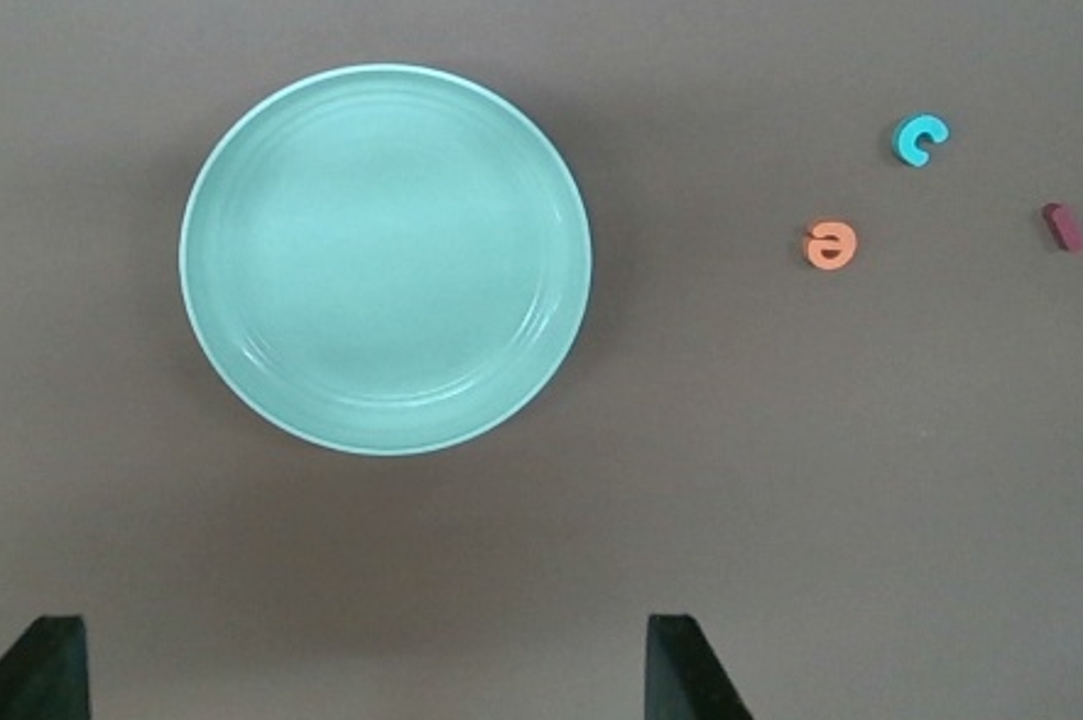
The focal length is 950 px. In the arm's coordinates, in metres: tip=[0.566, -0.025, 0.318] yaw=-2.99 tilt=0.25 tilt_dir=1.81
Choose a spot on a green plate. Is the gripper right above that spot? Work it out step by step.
Green plate: pixel (385, 231)
Where the gripper would land: (392, 185)
Offset right in the picture ≈ -0.005 m
Offset up in the picture ≈ -0.024 m
Picture right, in the arm's axes = (cos(yaw), sin(yaw)) = (cos(-2.99), sin(-2.99)) = (-0.989, -0.151)
Picture up, in the arm's axes = (-sin(yaw), cos(yaw)) = (0.151, -0.989)
Move = offset right × picture right + offset up × picture up = -0.005 × (-0.989, -0.151) + (-0.024) × (0.151, -0.989) = (0.001, 0.024) m
Goal = tip + move = (0.566, -0.025) + (0.001, 0.024) = (0.567, -0.001) m
Length of the move = √(0.001² + 0.024²) = 0.024 m
Lined up (within 0.02 m)? 0.024 ≥ 0.02, so no
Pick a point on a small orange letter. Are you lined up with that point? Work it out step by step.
Small orange letter: pixel (831, 241)
Where the gripper would land: (392, 185)
Offset right in the picture ≈ 0.222 m
Offset up in the picture ≈ -0.034 m
Picture right, in the arm's axes = (cos(yaw), sin(yaw)) = (cos(-2.99), sin(-2.99)) = (-0.989, -0.151)
Picture up, in the arm's axes = (-sin(yaw), cos(yaw)) = (0.151, -0.989)
Move = offset right × picture right + offset up × picture up = 0.222 × (-0.989, -0.151) + (-0.034) × (0.151, -0.989) = (-0.225, 0.000) m
Goal = tip + move = (0.566, -0.025) + (-0.225, 0.000) = (0.341, -0.025) m
Length of the move = √((-0.225)² + 0.000²) = 0.225 m
Lined up (within 0.02 m)? 0.225 ≥ 0.02, so no
